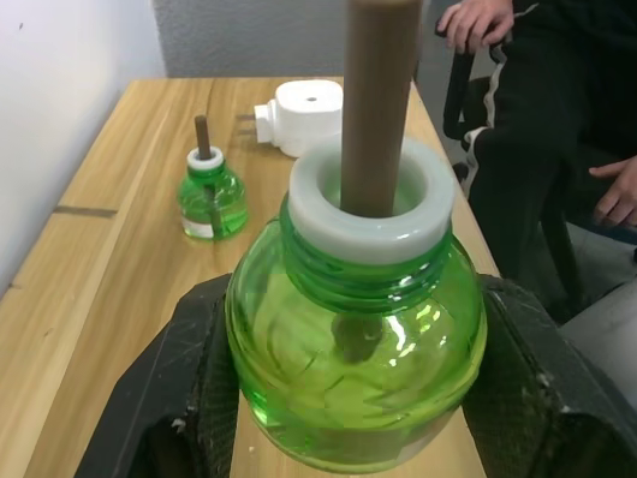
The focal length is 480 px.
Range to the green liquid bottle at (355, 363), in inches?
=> 2.6in
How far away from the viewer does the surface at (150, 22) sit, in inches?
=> 26.9in
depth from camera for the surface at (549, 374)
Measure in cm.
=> 6.4cm
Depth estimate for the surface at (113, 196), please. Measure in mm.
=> 343mm
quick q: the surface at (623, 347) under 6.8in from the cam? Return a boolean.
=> false
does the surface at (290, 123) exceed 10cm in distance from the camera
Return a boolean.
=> true
